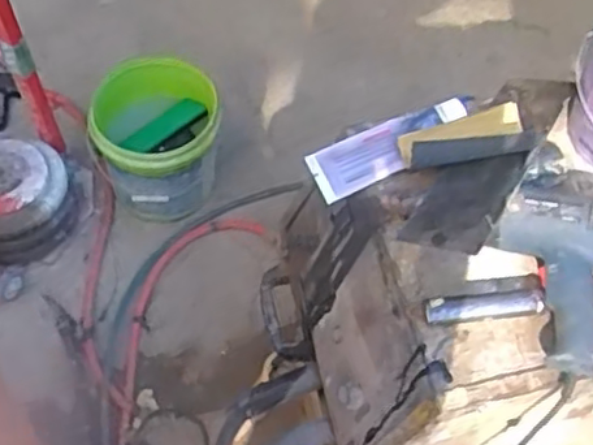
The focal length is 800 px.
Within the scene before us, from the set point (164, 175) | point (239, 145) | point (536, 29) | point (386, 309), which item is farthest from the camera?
point (536, 29)

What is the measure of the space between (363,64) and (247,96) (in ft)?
1.037

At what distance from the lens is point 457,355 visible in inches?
31.35

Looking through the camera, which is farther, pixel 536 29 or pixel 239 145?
pixel 536 29

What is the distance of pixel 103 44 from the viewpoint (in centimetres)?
190.0

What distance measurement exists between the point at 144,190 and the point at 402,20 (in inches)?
35.29

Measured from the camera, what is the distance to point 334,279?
37.77 inches

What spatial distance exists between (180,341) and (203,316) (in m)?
0.069

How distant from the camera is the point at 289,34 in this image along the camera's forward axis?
2094 millimetres

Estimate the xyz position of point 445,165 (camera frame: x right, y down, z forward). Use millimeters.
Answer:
(165, -63, 887)

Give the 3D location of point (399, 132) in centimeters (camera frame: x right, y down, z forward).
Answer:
(12.2, -10.6, 94.0)

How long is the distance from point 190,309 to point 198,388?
0.178 metres

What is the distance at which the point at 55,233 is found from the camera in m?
1.639

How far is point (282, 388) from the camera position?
1.019 metres

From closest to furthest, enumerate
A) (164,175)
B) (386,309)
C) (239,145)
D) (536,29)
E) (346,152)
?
(386,309), (346,152), (164,175), (239,145), (536,29)

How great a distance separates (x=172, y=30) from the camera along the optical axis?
76.77 inches

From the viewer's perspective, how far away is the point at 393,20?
2117 mm

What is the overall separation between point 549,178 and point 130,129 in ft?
3.320

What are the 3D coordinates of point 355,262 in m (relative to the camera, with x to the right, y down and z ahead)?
(0.068, 0.045, 0.915)

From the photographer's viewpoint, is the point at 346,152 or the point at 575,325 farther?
the point at 346,152

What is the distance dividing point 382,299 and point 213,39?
4.266 feet

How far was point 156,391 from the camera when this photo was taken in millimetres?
1530

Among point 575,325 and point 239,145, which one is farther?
point 239,145
